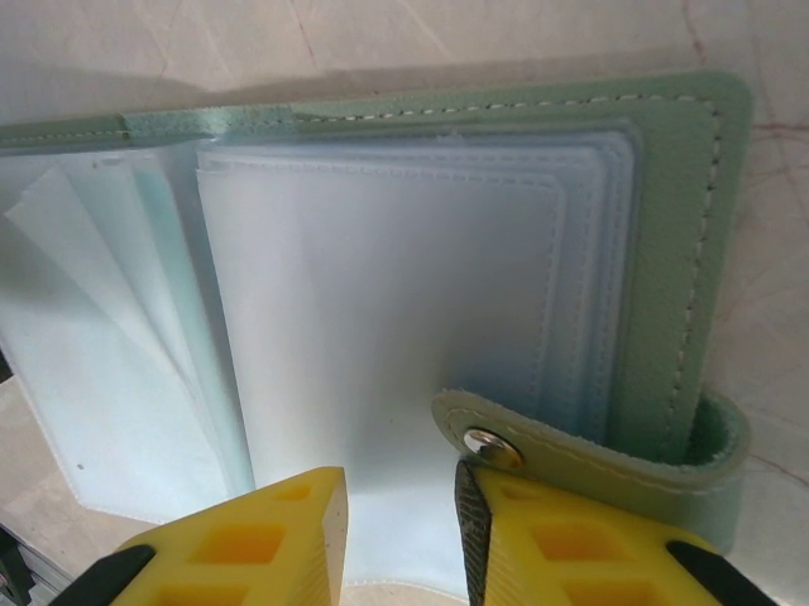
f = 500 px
To aim directly at the flat sleeves near (379, 316), the end effector must shift, in its own camera frame, up.
For the fingers to line up with the flat sleeves near (379, 316), the hand should shift 5 mm left.
